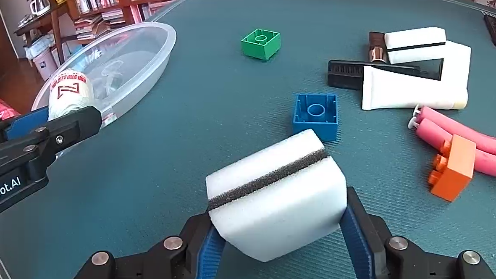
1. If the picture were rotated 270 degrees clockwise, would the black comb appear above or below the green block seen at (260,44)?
above
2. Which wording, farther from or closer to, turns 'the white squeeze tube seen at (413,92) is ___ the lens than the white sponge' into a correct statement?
farther from
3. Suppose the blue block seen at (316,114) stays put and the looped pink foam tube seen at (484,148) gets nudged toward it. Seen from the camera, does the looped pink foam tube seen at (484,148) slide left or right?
left
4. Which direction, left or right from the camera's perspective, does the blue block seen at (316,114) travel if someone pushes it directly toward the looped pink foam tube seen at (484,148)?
right
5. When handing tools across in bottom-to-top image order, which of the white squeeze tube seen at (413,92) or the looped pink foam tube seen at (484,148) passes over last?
the white squeeze tube
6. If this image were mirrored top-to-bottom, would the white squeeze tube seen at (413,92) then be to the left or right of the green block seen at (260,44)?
right
